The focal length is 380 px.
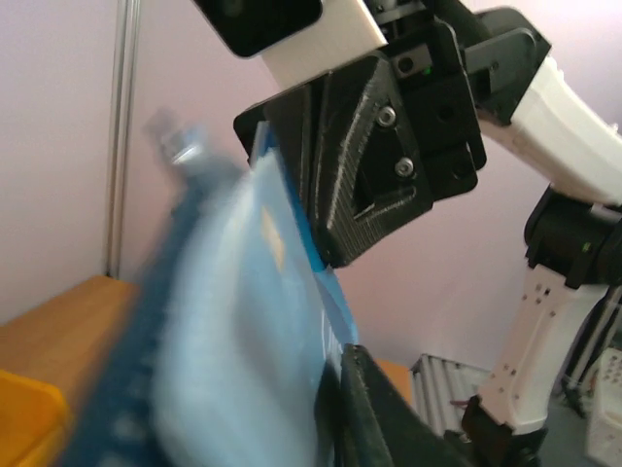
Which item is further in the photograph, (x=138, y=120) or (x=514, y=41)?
(x=138, y=120)

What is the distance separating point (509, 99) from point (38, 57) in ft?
2.135

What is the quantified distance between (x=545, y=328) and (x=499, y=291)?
370 mm

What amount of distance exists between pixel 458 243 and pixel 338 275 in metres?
0.243

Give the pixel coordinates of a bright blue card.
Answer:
(292,229)

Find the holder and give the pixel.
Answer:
(204, 341)

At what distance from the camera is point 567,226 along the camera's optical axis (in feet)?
1.241

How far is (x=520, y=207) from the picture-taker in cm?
69.6

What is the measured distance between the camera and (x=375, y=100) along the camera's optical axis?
0.127 meters

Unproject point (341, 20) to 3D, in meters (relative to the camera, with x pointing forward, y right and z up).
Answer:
(0.149, 0.013, 0.083)

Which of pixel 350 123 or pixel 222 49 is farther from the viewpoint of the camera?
pixel 222 49

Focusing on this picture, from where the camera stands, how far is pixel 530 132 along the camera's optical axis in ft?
0.903

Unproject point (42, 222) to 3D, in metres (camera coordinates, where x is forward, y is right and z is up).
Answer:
(0.657, -0.463, 0.015)

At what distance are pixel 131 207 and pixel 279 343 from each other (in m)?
0.851

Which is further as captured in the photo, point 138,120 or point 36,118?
point 138,120

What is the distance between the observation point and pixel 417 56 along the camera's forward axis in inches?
5.81

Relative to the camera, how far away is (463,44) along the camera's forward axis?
0.745 ft

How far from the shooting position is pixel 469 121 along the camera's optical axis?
0.155 meters

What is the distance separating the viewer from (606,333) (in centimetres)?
70.2
